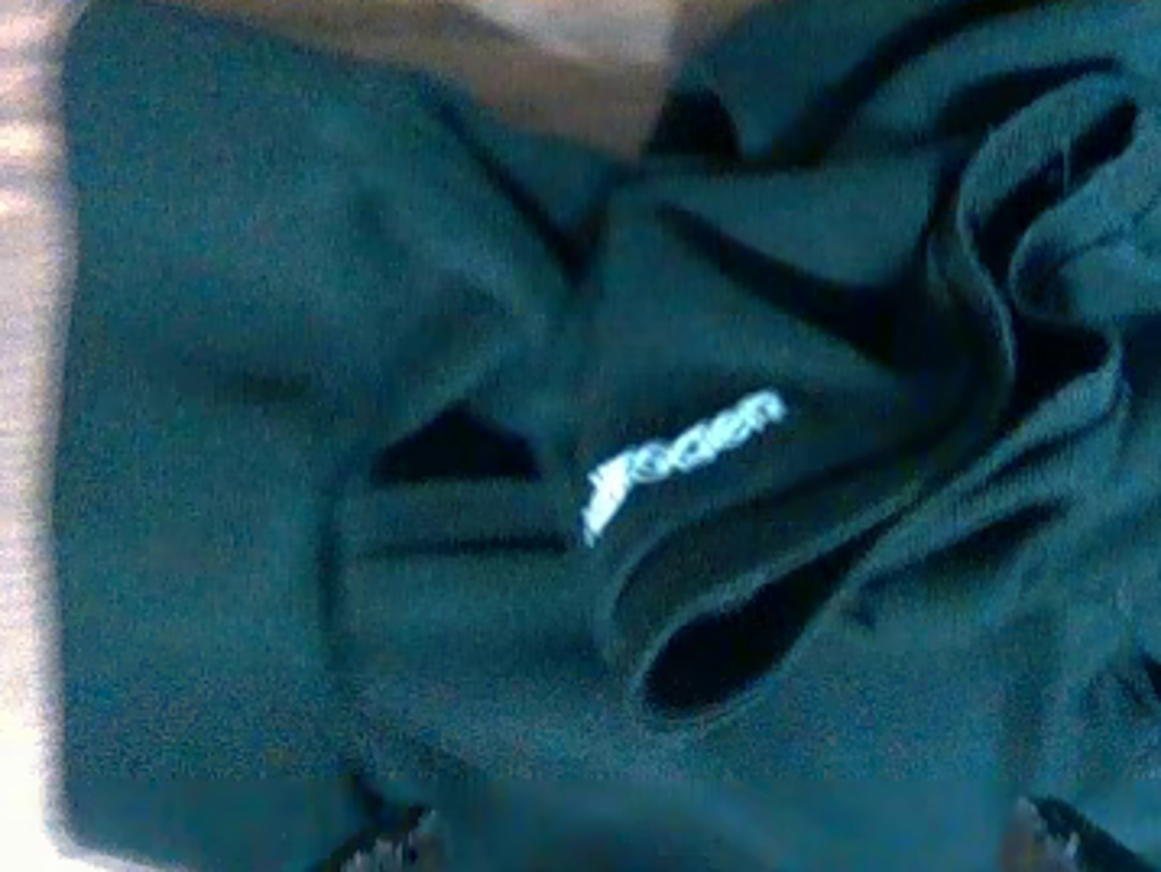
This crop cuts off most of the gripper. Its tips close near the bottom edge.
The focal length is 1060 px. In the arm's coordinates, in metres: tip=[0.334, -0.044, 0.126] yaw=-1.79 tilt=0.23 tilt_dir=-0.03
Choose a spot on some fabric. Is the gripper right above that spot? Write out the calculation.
Fabric: pixel (1084, 423)
Going straight down, the gripper lands at: (743, 597)
Gap right in the image ≈ 0.055 m
Gap up in the image ≈ 0.025 m
Image right, in the arm's axes = (cos(yaw), sin(yaw)) = (cos(-1.79), sin(-1.79)) = (-0.217, -0.976)
Image up, in the arm's axes = (-sin(yaw), cos(yaw)) = (0.976, -0.217)
Move = gap right × image right + gap up × image up = 0.055 × (-0.217, -0.976) + 0.025 × (0.976, -0.217) = (0.012, -0.059) m
New position = tip + move = (0.334, -0.044) + (0.012, -0.059) = (0.346, -0.103) m
Length of the move = √(0.012² + (-0.059)²) = 0.060 m
Lined up (within 0.02 m)? 0.060 ≥ 0.02, so no
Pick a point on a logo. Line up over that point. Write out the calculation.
Logo: pixel (643, 465)
Going straight down, the gripper lands at: (743, 597)
Gap right in the image ≈ -0.017 m
Gap up in the image ≈ 0.017 m
Image right, in the arm's axes = (cos(yaw), sin(yaw)) = (cos(-1.79), sin(-1.79)) = (-0.217, -0.976)
Image up, in the arm's axes = (-sin(yaw), cos(yaw)) = (0.976, -0.217)
Move = gap right × image right + gap up × image up = -0.017 × (-0.217, -0.976) + 0.017 × (0.976, -0.217) = (0.020, 0.013) m
New position = tip + move = (0.334, -0.044) + (0.020, 0.013) = (0.354, -0.031) m
Length of the move = √(0.020² + 0.013²) = 0.024 m
Lined up to begin with (within 0.02 m)? 0.024 ≥ 0.02, so no
